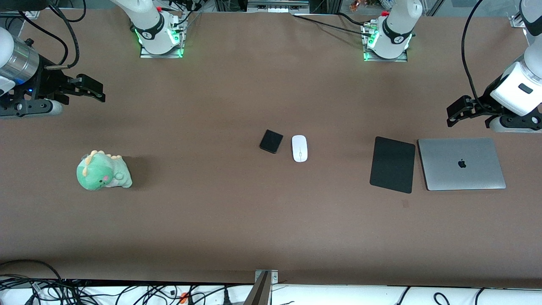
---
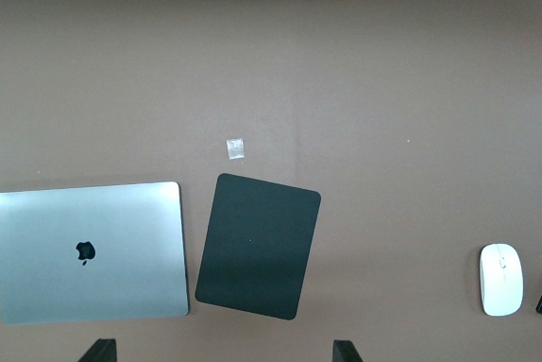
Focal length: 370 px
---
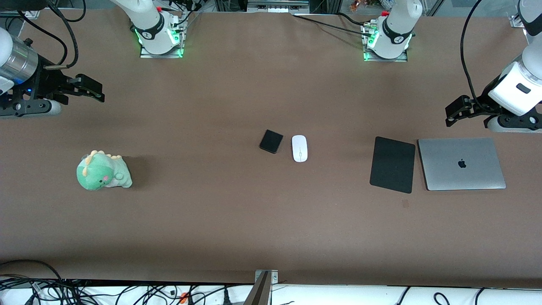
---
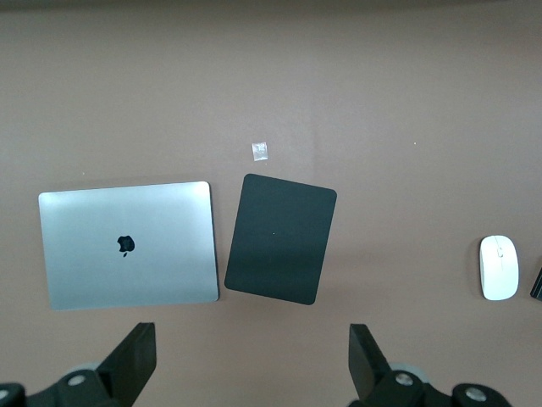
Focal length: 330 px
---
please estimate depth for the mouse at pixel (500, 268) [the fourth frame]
54.5 cm
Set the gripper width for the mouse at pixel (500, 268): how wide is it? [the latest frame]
6.2 cm
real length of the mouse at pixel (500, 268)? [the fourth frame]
11.2 cm
